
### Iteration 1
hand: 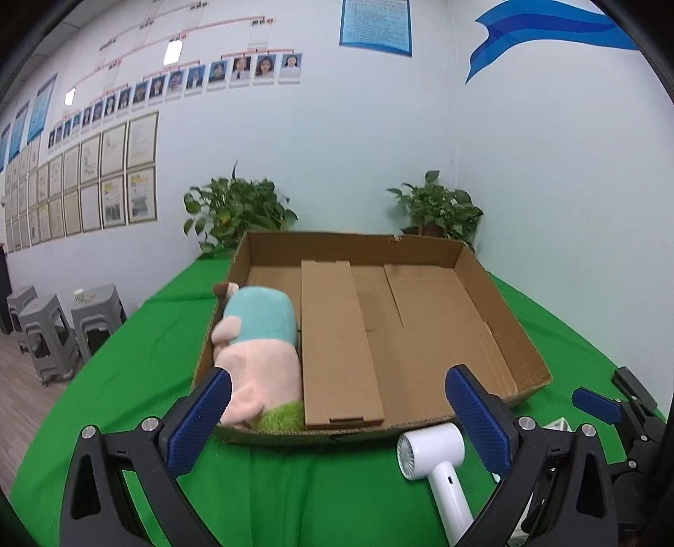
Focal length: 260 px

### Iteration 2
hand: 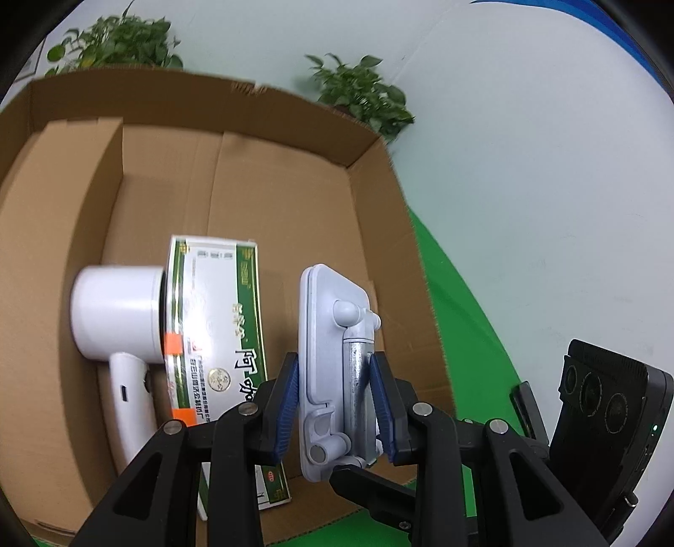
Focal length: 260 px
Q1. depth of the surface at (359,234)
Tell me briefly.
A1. Approximately 34.5 cm.

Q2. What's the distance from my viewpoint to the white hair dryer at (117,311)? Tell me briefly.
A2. About 12.2 cm.

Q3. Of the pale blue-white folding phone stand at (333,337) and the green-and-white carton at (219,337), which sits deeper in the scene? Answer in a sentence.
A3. The green-and-white carton lies farther out.

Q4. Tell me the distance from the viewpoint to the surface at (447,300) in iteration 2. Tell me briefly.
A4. Close to 52.5 cm.

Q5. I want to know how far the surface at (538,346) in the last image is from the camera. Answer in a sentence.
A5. The camera is 47.5 cm from the surface at (538,346) in the last image.

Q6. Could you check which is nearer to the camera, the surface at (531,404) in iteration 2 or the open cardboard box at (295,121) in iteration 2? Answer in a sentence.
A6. The open cardboard box at (295,121) in iteration 2 sits closer.

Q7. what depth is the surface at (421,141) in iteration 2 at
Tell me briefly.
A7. About 79.9 cm from the camera.

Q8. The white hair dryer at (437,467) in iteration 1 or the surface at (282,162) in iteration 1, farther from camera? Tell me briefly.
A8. Probably the surface at (282,162) in iteration 1.

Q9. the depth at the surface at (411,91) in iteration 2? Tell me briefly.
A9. Approximately 81.9 cm.

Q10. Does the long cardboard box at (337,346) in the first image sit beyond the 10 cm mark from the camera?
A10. yes

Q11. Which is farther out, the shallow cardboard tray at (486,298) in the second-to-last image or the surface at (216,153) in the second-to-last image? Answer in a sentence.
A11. My answer is the surface at (216,153) in the second-to-last image.

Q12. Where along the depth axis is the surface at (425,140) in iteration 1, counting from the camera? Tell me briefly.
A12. Looks like 119.5 cm.

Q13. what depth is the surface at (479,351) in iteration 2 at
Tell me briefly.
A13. About 47.6 cm.

